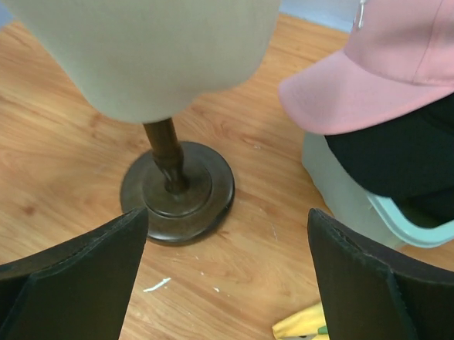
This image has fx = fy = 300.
### Looking at the image, how far left or right of the fingertips is the brim seen at (333,97)? (Unit: centimetres)
right: 9.3

### Ignoring left-right and up-down, how far ahead of the fingers along the approach axis is the brim seen at (333,97)? (Unit: centimetres)
15.3

